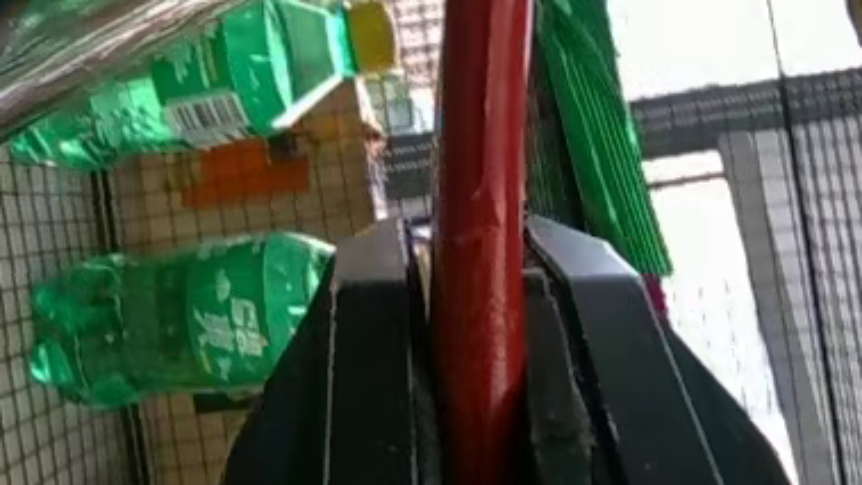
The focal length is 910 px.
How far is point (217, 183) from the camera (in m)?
0.46
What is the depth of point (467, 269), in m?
0.07
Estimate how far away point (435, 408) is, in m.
0.07
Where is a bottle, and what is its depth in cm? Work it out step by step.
Location: (203, 317)
Opposite edges: (172, 253), (190, 391)
Size in pixels = sqrt((190 - 172)^2 + (391 - 253)^2) = 139 px
Actual size: about 5.3 cm
Distance from the camera = focal length * actual size / size in pixels = 910 * 5.3 / 139 = 34.7 cm
